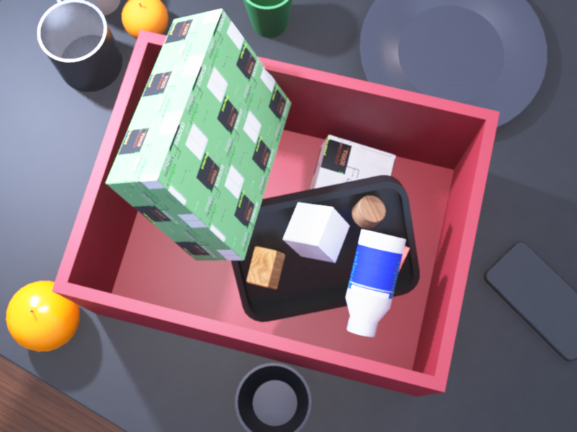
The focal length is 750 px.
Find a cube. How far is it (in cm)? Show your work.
Location: (316, 232)
Opposite edges: (290, 221), (342, 241)
Size in pixels = √((342 - 290)² + (241 - 221)²) = 56 px
True size ≈ 6.0 cm
Distance from the camera = focal length × true size / size in pixels = 750 × 6.0 / 56 = 80.4 cm
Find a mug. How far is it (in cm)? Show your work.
Location: (78, 39)
Opposite edges: (54, 5), (108, 84)
Size in pixels = √((108 - 54)² + (84 - 5)²) = 96 px
True size ≈ 11.7 cm
Distance from the camera = focal length × true size / size in pixels = 750 × 11.7 / 96 = 91.4 cm
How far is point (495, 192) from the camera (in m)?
0.948
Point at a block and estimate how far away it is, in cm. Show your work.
Location: (265, 268)
Opposite edges: (261, 285), (270, 250)
Size in pixels = √((270 - 261)² + (285 - 250)²) = 36 px
True size ≈ 3.9 cm
Distance from the camera = focal length × true size / size in pixels = 750 × 3.9 / 36 = 81.2 cm
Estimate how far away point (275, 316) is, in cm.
85.1
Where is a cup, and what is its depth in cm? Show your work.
Location: (272, 399)
Opposite edges: (235, 397), (310, 397)
Size in pixels = 310 - 235 = 75 px
True size ≈ 8.2 cm
Distance from the camera = focal length × true size / size in pixels = 750 × 8.2 / 75 = 82.0 cm
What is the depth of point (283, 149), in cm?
96.3
